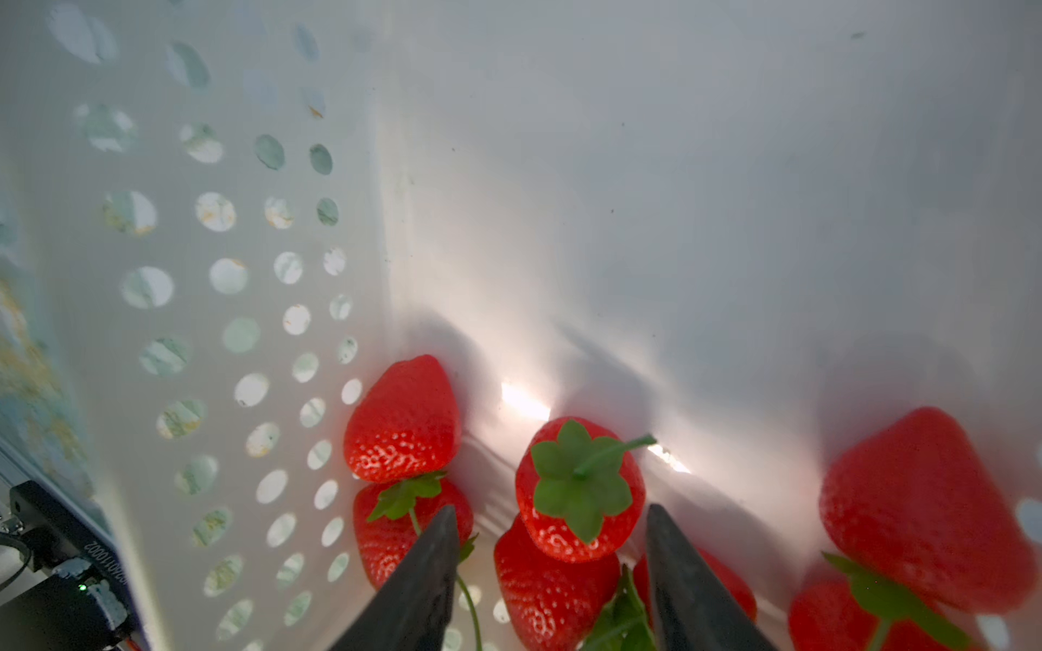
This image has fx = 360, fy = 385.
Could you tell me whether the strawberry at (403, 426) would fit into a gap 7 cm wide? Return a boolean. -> true
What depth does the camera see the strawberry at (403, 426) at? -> ~0.129 m
